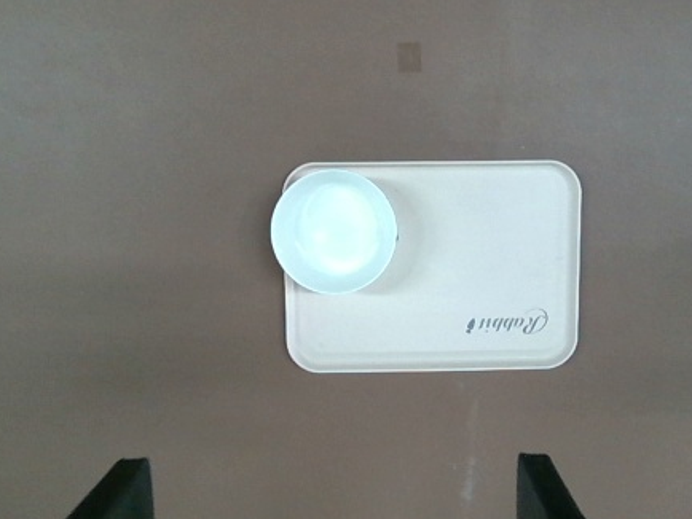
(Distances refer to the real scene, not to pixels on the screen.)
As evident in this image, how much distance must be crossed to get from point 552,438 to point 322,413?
0.821ft

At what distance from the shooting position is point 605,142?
620 mm

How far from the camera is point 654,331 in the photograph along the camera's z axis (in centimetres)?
64.7

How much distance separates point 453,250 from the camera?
64.0 centimetres

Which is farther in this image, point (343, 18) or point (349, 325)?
point (349, 325)

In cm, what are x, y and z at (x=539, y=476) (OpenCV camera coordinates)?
(4.2, 4.7, 13.5)

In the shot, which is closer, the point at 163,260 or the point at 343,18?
the point at 343,18

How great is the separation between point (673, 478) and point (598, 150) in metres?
0.371

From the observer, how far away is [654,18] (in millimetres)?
600

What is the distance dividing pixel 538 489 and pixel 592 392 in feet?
1.907

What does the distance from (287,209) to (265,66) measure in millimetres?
150

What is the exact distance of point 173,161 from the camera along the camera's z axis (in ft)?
2.088

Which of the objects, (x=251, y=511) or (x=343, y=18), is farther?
(x=251, y=511)

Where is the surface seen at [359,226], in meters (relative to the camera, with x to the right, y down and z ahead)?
(0.014, -0.033, 0.619)

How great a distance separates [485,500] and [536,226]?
30.5 centimetres

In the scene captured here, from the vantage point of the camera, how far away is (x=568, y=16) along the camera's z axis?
60.3 cm

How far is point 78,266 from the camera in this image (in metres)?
0.655

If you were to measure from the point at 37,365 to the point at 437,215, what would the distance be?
451 mm

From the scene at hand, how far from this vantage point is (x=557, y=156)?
2.045 feet

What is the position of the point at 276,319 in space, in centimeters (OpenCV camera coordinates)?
(-7.2, 6.2, 65.7)

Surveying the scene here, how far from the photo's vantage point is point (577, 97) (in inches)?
24.17
